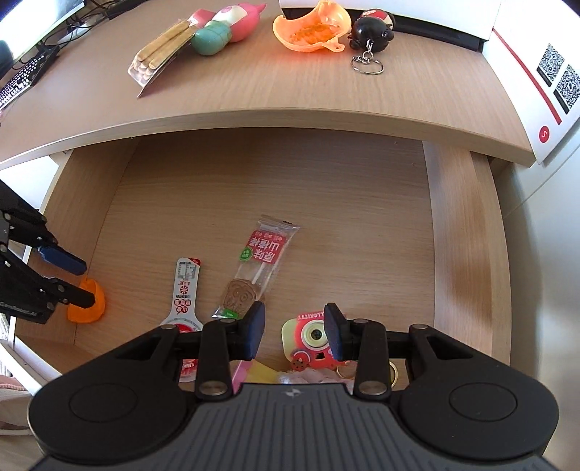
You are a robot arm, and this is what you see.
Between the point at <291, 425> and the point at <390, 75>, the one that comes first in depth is the point at <291, 425>.
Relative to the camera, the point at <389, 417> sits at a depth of 4.4 cm.
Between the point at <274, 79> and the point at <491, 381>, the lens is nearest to the point at <491, 381>.
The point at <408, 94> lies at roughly 15.9 cm from the camera.
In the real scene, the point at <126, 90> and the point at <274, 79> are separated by 17.6 cm, point to point.
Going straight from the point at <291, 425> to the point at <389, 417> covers 2.0 cm.
